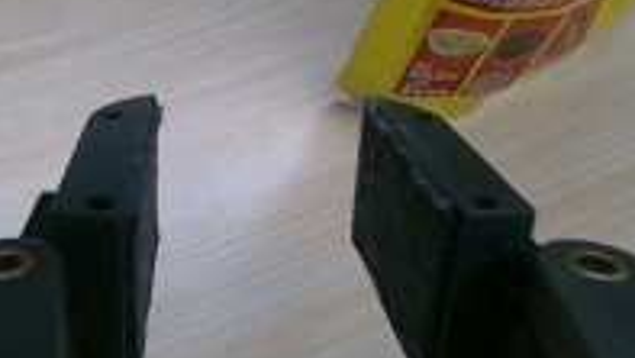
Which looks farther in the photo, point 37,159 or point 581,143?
point 581,143

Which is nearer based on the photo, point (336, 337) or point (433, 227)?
point (433, 227)

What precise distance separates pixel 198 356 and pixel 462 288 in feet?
0.23

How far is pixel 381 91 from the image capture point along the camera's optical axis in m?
0.18

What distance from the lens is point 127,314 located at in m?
0.08

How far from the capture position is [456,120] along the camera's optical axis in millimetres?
199

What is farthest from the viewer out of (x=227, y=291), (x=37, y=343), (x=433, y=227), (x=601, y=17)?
(x=601, y=17)

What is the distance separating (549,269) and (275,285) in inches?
3.25

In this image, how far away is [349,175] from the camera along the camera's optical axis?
17.6 centimetres

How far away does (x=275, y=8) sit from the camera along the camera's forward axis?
0.20 m

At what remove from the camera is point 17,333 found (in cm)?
6.0

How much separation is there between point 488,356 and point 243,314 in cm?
6.8

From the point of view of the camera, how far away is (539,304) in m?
0.08

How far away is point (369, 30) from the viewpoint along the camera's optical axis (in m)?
0.16

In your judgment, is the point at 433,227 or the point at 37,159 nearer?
the point at 433,227

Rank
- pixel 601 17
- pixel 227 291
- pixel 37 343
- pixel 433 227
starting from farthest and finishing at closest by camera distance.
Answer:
pixel 601 17, pixel 227 291, pixel 433 227, pixel 37 343

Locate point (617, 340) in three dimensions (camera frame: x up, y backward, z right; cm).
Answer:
(-1.4, -6.8, 2.6)

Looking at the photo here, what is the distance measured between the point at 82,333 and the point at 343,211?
9.7 centimetres

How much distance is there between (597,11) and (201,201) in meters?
0.11

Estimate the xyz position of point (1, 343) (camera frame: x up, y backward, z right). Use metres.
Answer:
(-0.015, -0.058, -0.028)

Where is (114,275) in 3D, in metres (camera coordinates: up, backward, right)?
(-0.011, -0.077, -0.023)

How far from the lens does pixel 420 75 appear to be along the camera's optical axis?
17.4 centimetres
